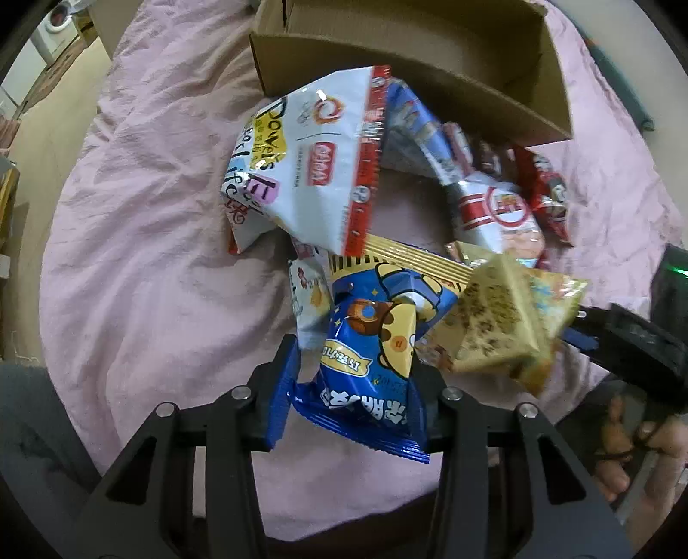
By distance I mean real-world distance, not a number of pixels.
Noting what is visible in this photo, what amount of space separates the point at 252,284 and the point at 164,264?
66mm

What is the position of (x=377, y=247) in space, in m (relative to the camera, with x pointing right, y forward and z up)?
(0.014, 0.113, 0.013)

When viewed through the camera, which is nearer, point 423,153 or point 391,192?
point 423,153

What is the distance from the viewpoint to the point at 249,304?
154 millimetres

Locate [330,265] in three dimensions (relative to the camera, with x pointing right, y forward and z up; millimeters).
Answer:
(-7, 117, 5)

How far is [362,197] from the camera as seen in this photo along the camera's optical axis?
8.8 centimetres

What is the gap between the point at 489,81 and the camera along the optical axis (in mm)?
219

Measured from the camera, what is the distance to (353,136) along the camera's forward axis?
91 mm

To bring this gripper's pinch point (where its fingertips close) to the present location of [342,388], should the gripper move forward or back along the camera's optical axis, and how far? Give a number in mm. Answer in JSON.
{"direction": "back", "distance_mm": 40}

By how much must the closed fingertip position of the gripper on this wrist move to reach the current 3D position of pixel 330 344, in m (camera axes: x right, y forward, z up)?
(-0.005, -0.034, 0.010)

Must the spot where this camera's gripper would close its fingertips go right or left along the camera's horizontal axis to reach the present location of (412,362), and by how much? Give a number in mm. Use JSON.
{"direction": "right", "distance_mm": 25}

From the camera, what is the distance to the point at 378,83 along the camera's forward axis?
93 millimetres

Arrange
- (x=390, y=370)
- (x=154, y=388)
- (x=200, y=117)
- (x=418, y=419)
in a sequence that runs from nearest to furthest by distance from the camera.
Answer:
(x=418, y=419)
(x=390, y=370)
(x=154, y=388)
(x=200, y=117)

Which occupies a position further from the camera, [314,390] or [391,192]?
[391,192]

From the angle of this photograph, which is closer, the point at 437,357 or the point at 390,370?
the point at 390,370

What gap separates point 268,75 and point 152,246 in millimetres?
150

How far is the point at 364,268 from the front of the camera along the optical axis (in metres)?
0.11

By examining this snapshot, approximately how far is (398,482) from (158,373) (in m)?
0.17

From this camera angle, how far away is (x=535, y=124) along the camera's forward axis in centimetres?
15.2

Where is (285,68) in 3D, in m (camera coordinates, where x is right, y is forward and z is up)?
(-0.042, 0.140, 0.146)

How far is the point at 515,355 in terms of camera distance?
0.11 metres

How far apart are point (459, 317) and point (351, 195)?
91 mm

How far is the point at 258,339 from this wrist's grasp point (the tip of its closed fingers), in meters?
0.05

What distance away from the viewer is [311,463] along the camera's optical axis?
0.14 m

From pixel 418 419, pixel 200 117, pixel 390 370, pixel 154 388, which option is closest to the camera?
pixel 418 419

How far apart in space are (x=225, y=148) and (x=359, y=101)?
0.385 ft

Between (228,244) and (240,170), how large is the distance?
0.06 metres
